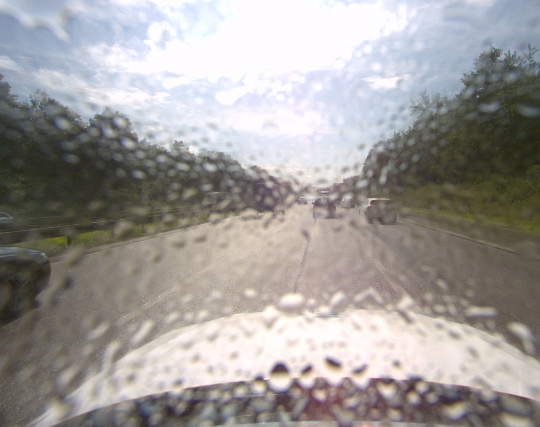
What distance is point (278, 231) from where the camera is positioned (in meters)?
13.7

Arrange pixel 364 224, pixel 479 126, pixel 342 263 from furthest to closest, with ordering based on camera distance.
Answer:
pixel 479 126, pixel 364 224, pixel 342 263

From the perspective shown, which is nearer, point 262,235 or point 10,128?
point 262,235

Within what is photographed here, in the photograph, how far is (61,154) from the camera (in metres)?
50.8

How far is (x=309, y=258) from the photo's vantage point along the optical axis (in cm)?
739

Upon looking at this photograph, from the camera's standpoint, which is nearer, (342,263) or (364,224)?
(342,263)

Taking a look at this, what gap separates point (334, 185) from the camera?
55538 mm

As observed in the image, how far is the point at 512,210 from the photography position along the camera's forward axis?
16434 mm

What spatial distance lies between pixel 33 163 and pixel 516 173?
6031 centimetres

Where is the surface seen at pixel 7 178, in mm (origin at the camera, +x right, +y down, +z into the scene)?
(-29196, -4159, 39485)

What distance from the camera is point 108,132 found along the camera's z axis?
159 ft

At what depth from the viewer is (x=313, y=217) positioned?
21.3 m

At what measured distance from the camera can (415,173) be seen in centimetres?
4924

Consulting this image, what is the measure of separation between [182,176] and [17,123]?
38.9 metres

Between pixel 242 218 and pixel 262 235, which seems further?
pixel 242 218

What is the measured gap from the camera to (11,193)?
37801 mm

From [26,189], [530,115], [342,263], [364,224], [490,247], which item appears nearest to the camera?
[342,263]

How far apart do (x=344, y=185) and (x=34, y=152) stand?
4883cm

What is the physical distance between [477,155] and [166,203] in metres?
57.2

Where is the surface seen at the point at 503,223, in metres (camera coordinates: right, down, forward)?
(13.21, 0.61, 15.27)

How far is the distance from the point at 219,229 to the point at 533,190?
59.5ft

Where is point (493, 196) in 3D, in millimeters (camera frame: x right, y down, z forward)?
(15798, -1124, 19082)

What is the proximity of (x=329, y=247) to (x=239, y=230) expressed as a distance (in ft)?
21.3
